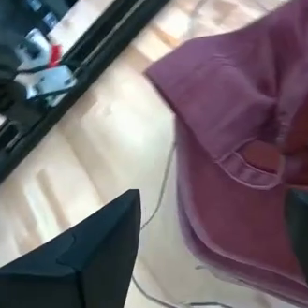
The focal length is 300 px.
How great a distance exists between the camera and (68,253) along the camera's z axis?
2.59 inches

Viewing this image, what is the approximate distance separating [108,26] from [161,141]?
0.218 m

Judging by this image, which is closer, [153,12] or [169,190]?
[169,190]

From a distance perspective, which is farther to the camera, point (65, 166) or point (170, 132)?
point (65, 166)

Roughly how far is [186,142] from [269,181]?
0.069m

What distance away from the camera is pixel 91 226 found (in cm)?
7.8

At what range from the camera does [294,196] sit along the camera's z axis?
94mm

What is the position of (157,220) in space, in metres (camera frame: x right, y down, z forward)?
(0.005, 0.073, 0.336)

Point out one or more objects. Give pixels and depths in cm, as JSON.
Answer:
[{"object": "maroon hat", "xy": [294, 126], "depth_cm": 17.6}]

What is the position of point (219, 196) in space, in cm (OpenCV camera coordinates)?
(5.3, 3.4, 24.2)

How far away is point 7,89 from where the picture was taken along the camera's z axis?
16.24 inches

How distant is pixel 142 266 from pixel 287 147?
0.687ft

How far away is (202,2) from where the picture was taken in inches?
16.07

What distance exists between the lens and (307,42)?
201 mm

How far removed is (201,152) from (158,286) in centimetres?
15.9

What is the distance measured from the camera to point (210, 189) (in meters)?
0.242

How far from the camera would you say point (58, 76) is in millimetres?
459

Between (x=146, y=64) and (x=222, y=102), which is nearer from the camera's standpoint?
(x=222, y=102)
